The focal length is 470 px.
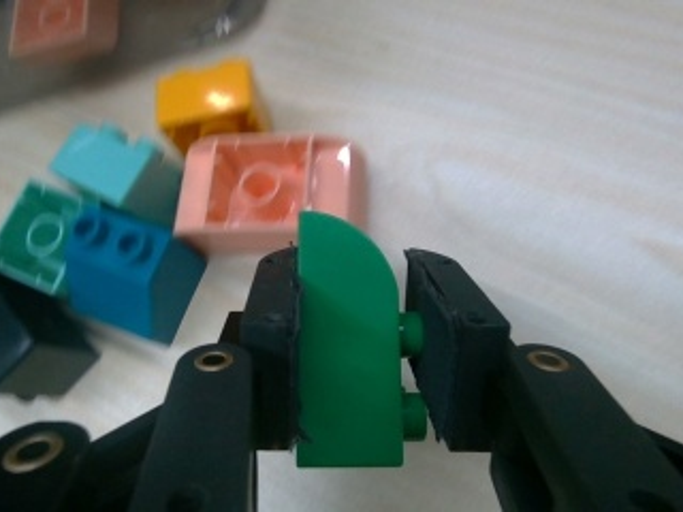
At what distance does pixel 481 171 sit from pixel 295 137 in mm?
64

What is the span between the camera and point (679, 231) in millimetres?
146

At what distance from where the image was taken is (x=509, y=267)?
0.148 metres

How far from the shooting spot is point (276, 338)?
73mm

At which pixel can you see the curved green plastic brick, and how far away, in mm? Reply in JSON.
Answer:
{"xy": [346, 346], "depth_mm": 86}

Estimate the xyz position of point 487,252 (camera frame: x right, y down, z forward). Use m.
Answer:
(0.046, -0.001, 0.150)

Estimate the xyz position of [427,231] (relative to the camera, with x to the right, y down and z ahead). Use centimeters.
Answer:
(2.8, -0.8, 15.5)

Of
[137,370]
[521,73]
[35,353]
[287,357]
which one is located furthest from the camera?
[521,73]

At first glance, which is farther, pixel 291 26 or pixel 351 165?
pixel 291 26

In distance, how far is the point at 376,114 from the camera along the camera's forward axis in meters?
0.171

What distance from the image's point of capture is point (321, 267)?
0.091 meters

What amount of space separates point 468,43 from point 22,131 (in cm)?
18.5

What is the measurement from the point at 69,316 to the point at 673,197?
20.3cm

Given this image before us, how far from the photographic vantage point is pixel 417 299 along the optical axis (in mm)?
94

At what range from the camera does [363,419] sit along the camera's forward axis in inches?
3.22

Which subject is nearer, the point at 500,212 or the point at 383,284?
the point at 383,284

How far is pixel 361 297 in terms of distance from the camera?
89mm

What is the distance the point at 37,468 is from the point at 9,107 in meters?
0.199
